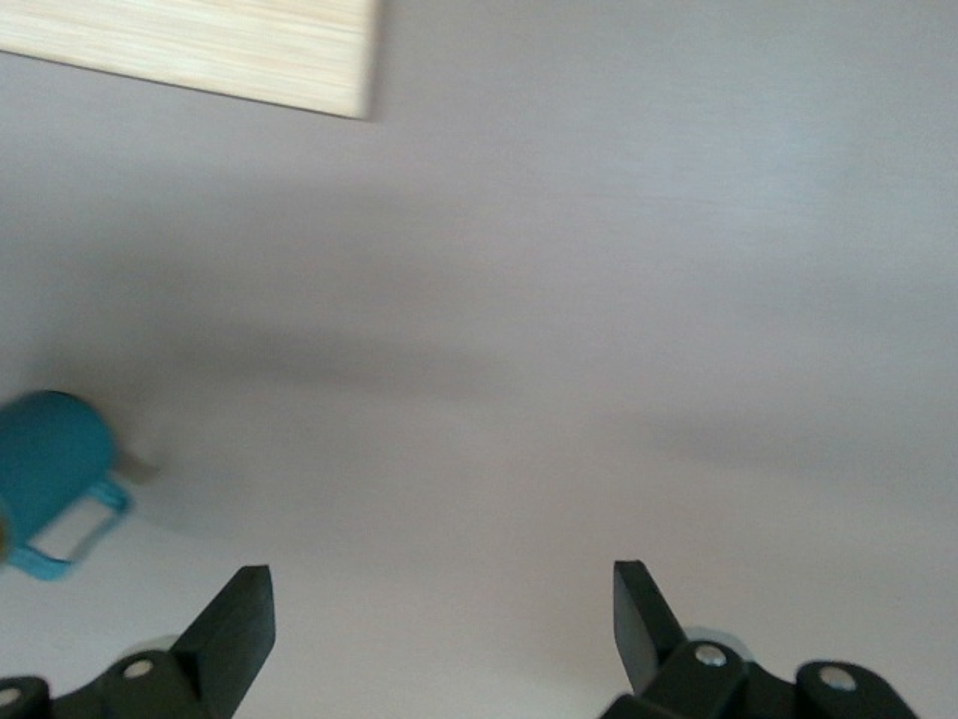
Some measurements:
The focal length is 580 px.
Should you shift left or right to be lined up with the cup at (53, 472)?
left
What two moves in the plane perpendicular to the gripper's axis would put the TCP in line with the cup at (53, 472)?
0.234 metres left, 0.023 metres down
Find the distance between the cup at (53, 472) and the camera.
0.329 metres
